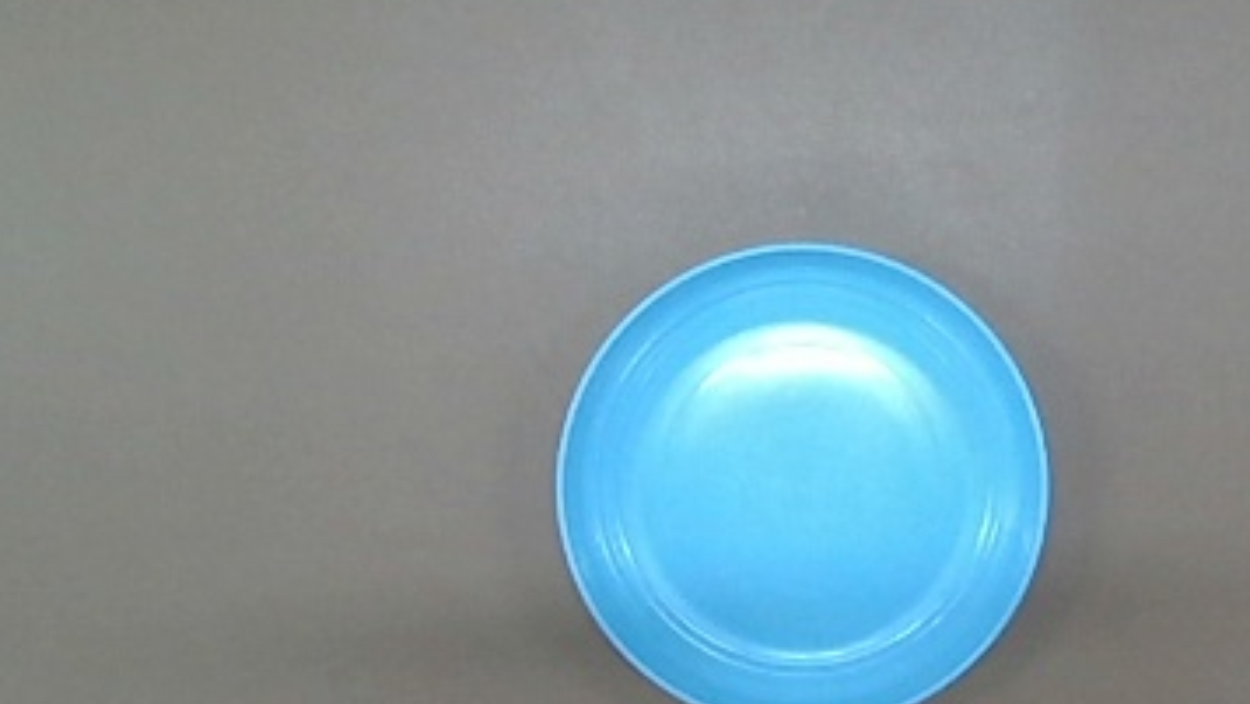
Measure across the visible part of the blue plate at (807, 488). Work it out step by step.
Actual span ≈ 20.0 cm
Opposite edges: (554, 488), (1048, 488)
Apparent span = 1048 - 554 = 494 px
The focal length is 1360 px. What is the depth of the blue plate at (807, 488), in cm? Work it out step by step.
Distance from the camera = focal length · actual span / apparent span = 1360 · 20.0 / 494 = 55.1 cm
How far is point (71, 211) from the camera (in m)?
0.560
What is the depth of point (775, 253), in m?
0.543
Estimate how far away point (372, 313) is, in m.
0.564
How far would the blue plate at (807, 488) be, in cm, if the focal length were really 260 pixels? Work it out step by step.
Distance from the camera = focal length · actual span / apparent span = 260 · 20.0 / 494 = 10.5 cm
